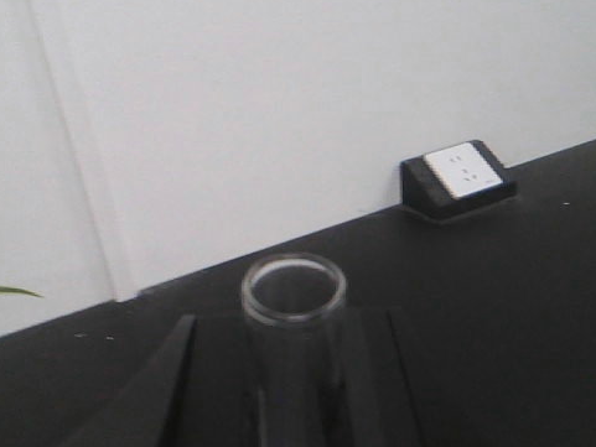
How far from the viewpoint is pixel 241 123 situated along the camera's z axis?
2.574ft

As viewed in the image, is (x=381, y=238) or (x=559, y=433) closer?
(x=559, y=433)

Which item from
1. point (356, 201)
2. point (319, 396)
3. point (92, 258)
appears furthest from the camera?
point (356, 201)

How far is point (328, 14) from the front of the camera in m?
0.79

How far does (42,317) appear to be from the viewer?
0.76 m

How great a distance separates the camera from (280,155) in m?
0.83

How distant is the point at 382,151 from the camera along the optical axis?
90.3 centimetres

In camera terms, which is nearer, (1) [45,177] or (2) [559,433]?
(2) [559,433]

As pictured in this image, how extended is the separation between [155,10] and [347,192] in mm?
373

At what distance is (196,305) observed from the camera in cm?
75.3

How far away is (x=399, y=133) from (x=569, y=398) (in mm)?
465

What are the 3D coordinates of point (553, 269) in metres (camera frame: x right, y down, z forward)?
(0.302, 0.054, 0.735)

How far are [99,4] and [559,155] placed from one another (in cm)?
77.6

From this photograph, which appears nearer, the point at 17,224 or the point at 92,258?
the point at 17,224

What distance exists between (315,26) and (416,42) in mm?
165

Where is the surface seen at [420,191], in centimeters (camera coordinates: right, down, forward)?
(18.0, -4.7, 89.7)

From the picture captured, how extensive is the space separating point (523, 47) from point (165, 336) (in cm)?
69.2

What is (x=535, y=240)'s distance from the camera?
2.629 feet

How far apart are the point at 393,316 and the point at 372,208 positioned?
824mm

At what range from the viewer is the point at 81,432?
8.0cm

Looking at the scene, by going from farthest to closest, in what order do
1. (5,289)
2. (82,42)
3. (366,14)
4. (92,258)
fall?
(366,14) > (92,258) > (82,42) > (5,289)

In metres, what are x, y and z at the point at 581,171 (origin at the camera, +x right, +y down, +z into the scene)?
(0.448, -0.083, 0.979)

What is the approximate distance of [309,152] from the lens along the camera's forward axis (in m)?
0.85
